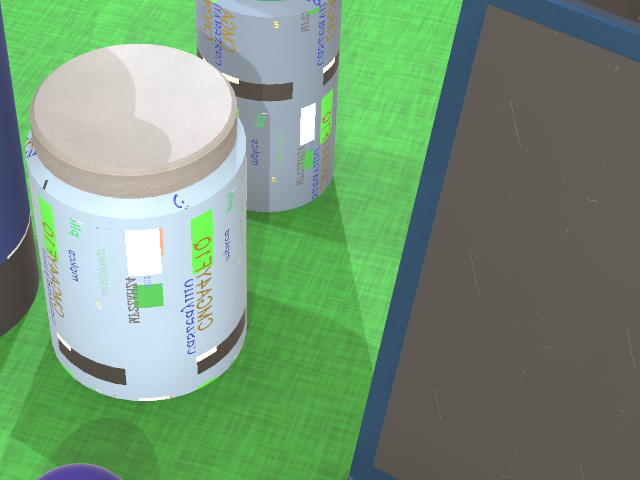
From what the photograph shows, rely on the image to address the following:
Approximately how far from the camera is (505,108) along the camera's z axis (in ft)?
1.60

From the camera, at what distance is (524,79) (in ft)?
1.58

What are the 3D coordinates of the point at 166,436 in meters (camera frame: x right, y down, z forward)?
(-0.064, 0.081, 0.613)

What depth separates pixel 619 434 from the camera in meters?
0.51

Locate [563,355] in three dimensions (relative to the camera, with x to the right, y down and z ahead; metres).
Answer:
(0.084, 0.040, 0.514)

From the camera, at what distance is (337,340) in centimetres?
65.4

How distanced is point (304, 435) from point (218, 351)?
50 mm

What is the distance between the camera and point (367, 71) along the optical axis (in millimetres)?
793

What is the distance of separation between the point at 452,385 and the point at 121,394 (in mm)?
150

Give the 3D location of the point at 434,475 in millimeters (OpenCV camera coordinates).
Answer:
(44, 90, 565)

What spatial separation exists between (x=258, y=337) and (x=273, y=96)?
10.7 centimetres

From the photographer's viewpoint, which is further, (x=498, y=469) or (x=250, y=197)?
(x=250, y=197)

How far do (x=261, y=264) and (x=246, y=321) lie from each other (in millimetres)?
50

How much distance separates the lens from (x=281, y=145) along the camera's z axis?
0.68m

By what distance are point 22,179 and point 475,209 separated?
0.21 m

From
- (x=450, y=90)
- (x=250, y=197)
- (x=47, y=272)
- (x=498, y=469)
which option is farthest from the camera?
(x=250, y=197)

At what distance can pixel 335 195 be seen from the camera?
722mm

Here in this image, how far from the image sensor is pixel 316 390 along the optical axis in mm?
633

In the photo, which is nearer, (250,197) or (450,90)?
(450,90)

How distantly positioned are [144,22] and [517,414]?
0.38 meters

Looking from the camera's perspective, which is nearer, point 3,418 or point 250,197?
point 3,418

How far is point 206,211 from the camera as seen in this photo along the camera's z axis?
1.830 feet

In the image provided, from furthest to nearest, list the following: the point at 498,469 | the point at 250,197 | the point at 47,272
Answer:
the point at 250,197 > the point at 47,272 > the point at 498,469
